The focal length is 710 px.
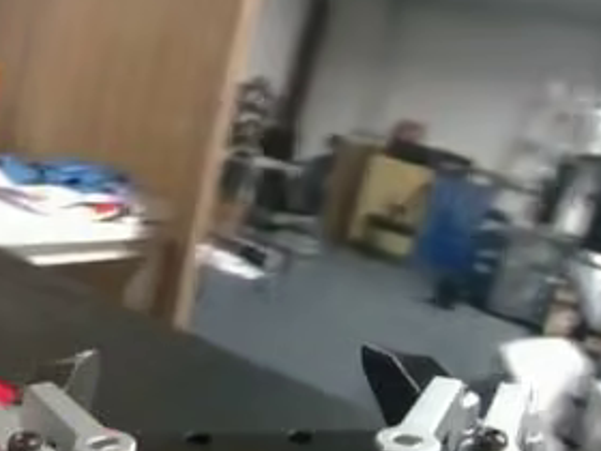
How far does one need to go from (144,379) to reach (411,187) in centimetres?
683.0

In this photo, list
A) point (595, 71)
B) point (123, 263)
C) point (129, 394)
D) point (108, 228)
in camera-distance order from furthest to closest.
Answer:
1. point (595, 71)
2. point (123, 263)
3. point (108, 228)
4. point (129, 394)

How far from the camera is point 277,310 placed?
13.844 ft

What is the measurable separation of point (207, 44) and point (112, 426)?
4.091 feet

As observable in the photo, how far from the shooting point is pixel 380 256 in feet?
24.189

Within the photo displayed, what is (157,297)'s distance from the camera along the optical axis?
4.502 feet

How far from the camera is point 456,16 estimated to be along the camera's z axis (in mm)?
7474

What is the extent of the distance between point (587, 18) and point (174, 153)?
651.6 centimetres

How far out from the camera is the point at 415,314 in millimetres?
5269

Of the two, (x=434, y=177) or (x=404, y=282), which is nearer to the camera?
(x=404, y=282)

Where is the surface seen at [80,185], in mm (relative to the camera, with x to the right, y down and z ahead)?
(-370, -66, 1146)

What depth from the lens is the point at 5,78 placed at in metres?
1.640

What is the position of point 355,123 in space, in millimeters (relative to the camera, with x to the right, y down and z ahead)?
(552, -1088, 7673)

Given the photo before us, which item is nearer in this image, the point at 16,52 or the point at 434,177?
the point at 16,52

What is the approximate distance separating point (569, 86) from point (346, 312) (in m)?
3.845

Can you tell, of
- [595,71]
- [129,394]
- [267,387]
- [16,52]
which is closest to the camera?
[129,394]

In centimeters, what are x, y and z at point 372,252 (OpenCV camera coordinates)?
(69.4, 26.8, 738.1)

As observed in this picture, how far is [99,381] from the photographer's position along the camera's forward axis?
1.772 ft

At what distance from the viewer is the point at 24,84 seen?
1638 millimetres

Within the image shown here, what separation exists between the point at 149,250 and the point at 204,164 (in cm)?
23.7

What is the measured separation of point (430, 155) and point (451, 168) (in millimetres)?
257

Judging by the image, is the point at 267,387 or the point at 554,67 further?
the point at 554,67

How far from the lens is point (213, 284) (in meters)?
4.396
